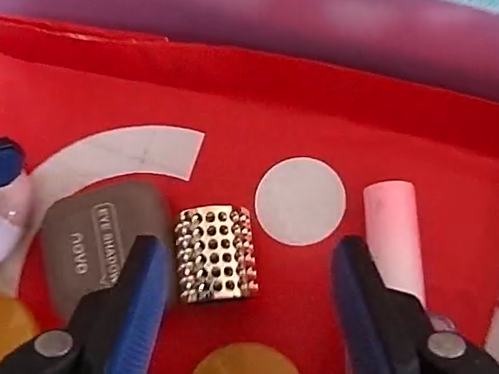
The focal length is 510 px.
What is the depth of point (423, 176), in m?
0.167
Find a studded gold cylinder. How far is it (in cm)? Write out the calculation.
Pixel: (215, 239)
Edges: (211, 206), (219, 300)
Size in pixels = sqrt((219 - 211)**2 + (300 - 206)**2) = 94 px
Real size ~ 3.0 cm
Depth = focal length * real size / size in pixels = 510 * 3.0 / 94 = 16.3 cm
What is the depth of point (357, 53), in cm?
15.5
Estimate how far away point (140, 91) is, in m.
0.205
